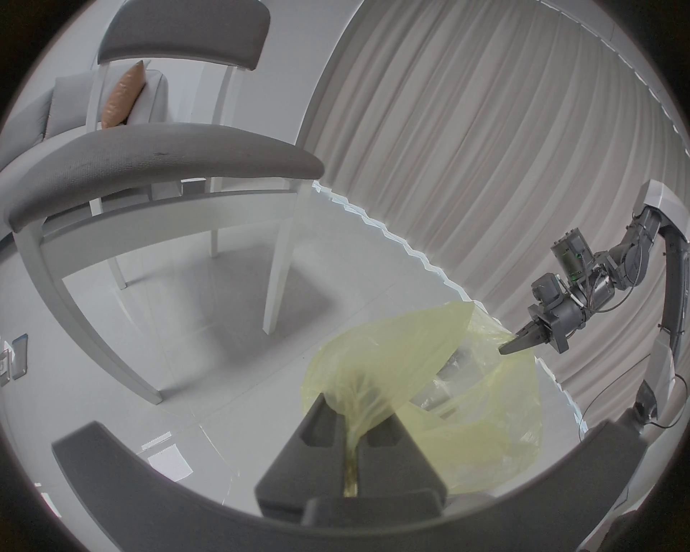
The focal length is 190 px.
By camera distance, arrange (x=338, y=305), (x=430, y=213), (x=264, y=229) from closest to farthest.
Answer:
(x=338, y=305)
(x=264, y=229)
(x=430, y=213)

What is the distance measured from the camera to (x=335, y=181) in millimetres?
1605

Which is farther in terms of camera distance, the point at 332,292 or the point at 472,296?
the point at 472,296

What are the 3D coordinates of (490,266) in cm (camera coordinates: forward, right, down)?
(108.1, 98.7, -6.6)

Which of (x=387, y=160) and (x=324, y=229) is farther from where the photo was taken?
(x=387, y=160)

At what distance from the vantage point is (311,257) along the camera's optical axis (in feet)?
2.720

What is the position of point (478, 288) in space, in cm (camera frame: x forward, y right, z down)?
(116.8, 95.4, 8.3)

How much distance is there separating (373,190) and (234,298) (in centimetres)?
136.8

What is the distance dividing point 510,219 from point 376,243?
0.919 metres

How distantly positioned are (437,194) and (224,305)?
1.414m

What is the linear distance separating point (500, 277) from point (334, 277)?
3.729 ft

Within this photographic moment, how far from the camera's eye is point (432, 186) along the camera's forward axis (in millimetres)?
1206

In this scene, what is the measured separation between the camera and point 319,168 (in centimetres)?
23.1

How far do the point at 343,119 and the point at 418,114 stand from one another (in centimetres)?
69.6

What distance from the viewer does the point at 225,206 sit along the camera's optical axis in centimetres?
17.2

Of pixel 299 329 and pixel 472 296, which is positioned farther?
pixel 472 296

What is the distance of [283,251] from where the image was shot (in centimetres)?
31.9

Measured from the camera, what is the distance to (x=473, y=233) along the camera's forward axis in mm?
1104

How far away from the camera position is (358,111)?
1286mm

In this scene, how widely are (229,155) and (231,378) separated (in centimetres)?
44.5

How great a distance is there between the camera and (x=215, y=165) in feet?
0.420

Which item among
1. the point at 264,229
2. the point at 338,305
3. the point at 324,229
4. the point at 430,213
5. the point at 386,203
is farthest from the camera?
the point at 386,203

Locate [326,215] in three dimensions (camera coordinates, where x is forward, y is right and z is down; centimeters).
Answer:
(129.8, -14.2, -44.2)
